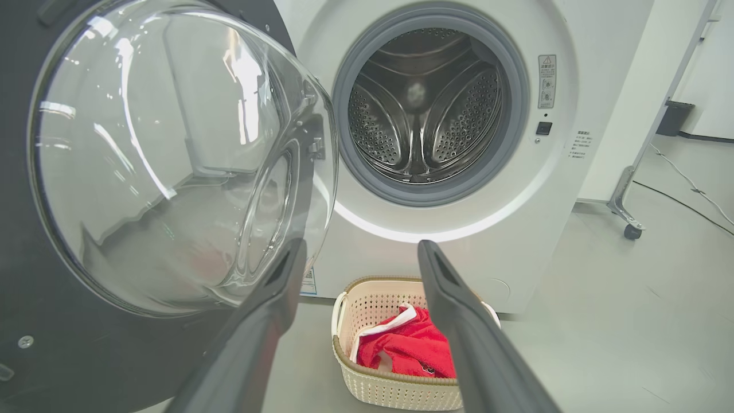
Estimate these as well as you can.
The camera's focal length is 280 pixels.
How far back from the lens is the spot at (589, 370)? ~68cm
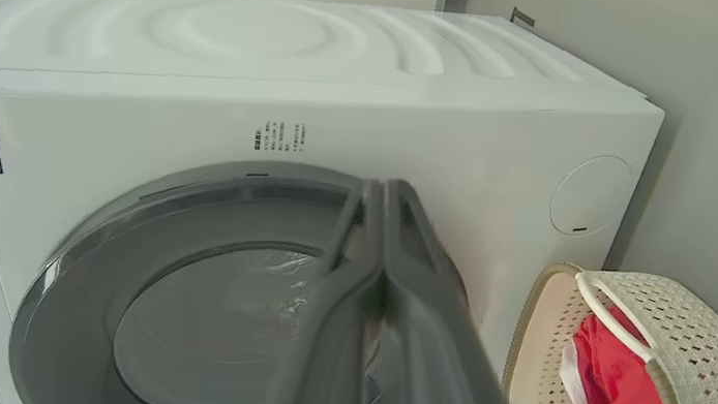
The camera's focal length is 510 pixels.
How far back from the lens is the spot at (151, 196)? ~46cm
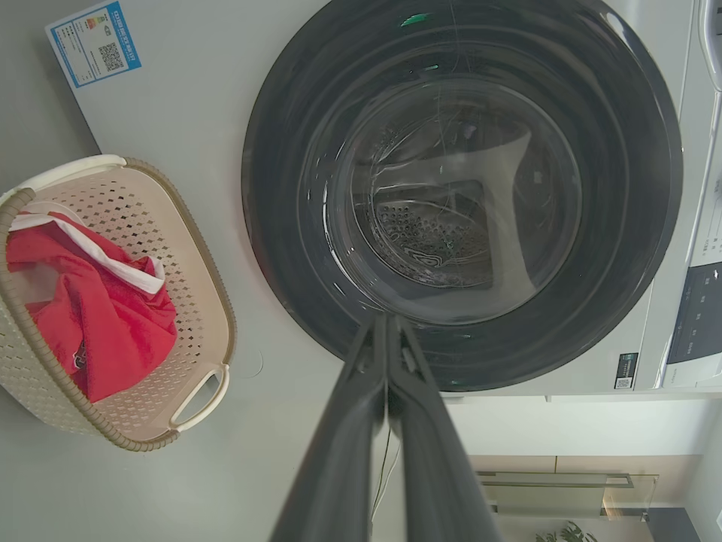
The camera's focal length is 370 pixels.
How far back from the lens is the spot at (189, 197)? ~50cm
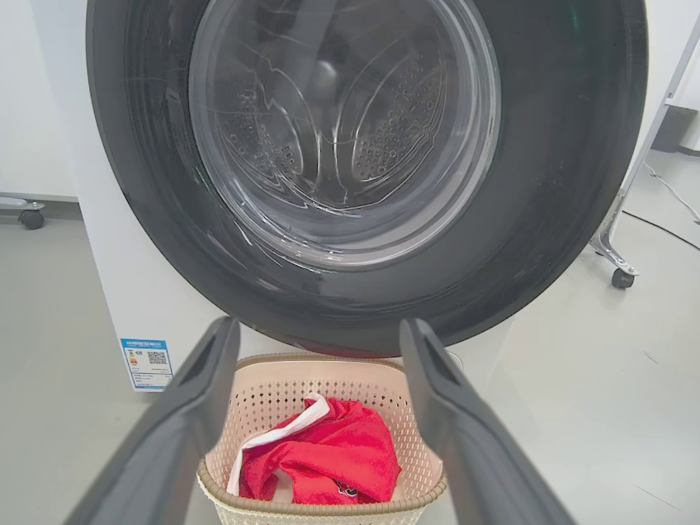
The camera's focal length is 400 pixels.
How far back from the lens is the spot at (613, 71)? ~30cm
